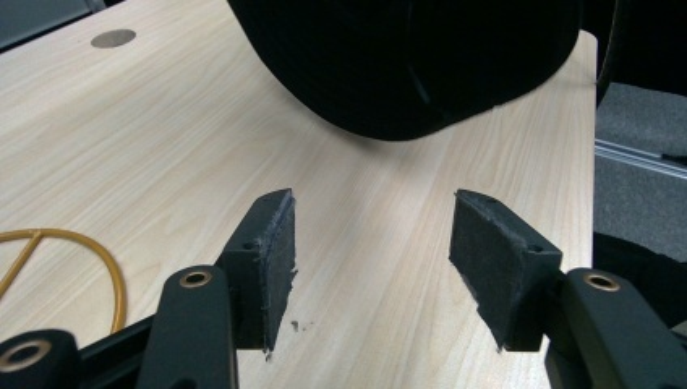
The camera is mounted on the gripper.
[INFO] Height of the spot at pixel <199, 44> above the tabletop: 0.0 centimeters
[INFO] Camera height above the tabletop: 18.7 centimeters
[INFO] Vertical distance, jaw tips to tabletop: 9.7 centimeters
